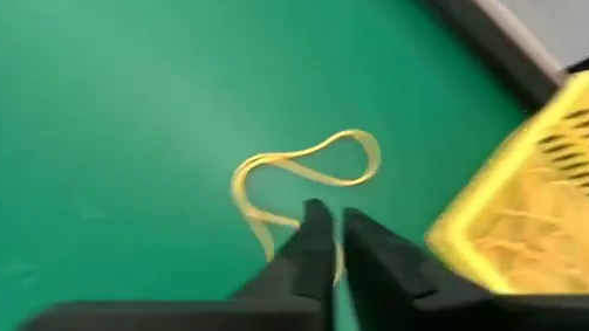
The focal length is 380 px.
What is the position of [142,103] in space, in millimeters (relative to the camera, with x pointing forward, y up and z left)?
(201, 33, 80)

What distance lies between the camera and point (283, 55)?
0.216 metres

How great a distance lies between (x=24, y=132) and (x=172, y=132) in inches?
2.81

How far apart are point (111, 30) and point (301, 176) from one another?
0.425 ft

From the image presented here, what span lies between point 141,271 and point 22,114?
0.100m

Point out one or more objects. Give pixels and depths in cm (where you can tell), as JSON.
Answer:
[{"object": "yellow basket", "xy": [567, 195], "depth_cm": 21.7}, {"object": "single yellow rubber band", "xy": [308, 166]}]

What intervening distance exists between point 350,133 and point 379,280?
0.147 m

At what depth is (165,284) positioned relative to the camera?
185 millimetres

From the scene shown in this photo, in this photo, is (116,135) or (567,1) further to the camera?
(567,1)

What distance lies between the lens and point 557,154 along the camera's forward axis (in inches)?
8.42

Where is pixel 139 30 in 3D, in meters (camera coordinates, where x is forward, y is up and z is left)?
(0.208, 0.074, 0.085)

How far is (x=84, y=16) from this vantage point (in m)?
0.206

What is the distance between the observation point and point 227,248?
0.192 m

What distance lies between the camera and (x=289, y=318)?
3.4 cm

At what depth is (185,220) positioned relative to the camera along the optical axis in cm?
19.2

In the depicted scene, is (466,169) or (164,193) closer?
(164,193)

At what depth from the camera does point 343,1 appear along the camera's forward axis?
227 millimetres

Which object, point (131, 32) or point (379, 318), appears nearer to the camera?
point (379, 318)
